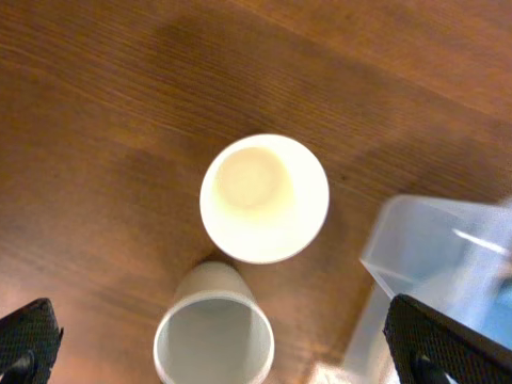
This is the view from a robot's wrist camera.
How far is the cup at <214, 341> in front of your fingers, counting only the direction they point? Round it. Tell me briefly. Approx. 12 centimetres.
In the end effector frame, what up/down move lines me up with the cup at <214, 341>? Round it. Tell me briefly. Estimate: 15 centimetres down.
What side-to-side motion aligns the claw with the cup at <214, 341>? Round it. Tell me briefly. Just about 1 centimetre to the left.
